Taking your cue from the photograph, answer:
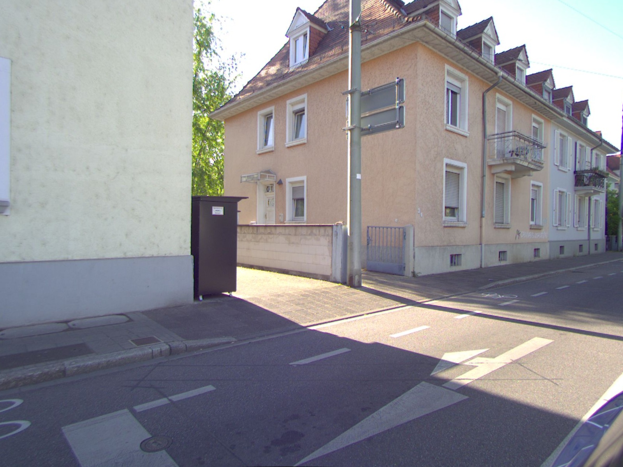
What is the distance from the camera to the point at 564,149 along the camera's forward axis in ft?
75.8

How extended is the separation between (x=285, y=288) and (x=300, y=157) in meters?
8.62

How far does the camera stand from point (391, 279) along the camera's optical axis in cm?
1111

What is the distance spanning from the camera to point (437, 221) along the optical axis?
43.3ft

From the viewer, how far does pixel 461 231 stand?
14.4m

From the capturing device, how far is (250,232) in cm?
1298

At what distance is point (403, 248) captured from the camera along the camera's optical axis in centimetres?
1261

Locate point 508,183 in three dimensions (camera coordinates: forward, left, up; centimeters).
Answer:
(1757, -864, 211)

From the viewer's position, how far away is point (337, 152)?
14753mm

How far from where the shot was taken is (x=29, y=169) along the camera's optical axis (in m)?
5.33

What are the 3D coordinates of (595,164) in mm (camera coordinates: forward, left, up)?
(23761, -16606, 3913)

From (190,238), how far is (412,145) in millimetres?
8089

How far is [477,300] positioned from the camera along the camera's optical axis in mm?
8774

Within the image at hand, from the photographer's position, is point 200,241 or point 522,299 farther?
point 522,299

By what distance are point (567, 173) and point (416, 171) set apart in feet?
51.2

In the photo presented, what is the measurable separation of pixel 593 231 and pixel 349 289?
2514 centimetres

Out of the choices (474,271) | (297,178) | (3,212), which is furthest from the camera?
(297,178)

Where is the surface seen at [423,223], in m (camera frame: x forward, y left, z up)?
(12.58, -3.55, 0.32)

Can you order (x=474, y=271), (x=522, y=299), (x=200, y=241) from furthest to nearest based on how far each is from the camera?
(x=474, y=271) > (x=522, y=299) > (x=200, y=241)

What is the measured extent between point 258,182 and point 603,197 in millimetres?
25437

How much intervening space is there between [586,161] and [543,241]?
31.7 ft

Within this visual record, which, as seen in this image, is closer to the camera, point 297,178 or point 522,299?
point 522,299

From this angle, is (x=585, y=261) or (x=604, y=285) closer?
(x=604, y=285)
